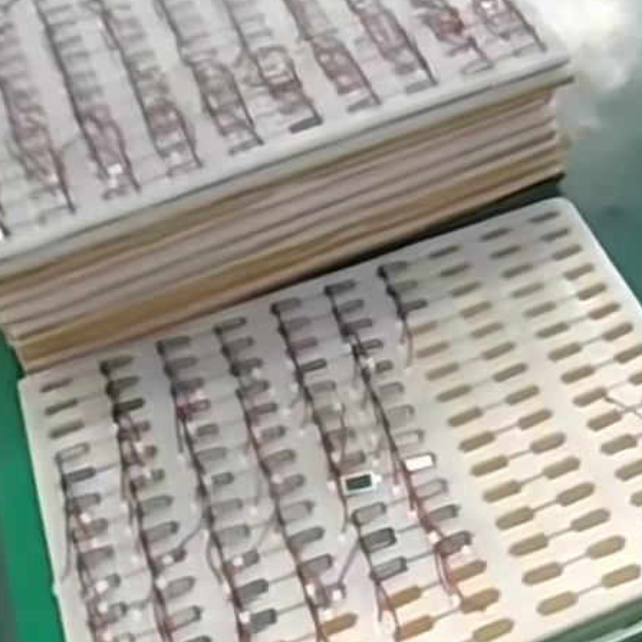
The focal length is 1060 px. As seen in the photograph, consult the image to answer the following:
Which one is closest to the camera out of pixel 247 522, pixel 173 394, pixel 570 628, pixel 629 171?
pixel 570 628

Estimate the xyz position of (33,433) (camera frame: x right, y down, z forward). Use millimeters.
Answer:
(-142, 57, 563)

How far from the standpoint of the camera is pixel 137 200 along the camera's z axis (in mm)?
526

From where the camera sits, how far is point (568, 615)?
1.490 ft

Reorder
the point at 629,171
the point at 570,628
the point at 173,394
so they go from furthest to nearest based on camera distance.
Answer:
the point at 629,171
the point at 173,394
the point at 570,628

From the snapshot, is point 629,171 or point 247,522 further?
point 629,171

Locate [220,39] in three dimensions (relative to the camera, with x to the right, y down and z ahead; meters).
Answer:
(-0.051, -0.148, 0.579)

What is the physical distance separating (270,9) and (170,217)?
0.137m

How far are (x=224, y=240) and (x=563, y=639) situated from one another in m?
0.266

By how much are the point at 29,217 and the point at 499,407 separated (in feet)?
0.788

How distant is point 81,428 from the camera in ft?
1.841

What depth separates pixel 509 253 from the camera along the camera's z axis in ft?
1.925

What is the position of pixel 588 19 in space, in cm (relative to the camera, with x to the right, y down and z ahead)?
(18.3, -20.8, 71.7)

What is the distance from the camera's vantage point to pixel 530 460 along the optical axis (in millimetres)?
504

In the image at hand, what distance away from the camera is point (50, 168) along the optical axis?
54.0 cm

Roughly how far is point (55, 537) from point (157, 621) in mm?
71

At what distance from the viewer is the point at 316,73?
1.817 feet

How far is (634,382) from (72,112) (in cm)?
31.3

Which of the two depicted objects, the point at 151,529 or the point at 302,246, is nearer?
the point at 151,529

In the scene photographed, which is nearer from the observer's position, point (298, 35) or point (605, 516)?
point (605, 516)

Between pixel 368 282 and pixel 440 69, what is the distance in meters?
0.122

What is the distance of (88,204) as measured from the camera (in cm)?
52.5

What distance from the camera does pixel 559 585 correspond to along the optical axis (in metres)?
0.462
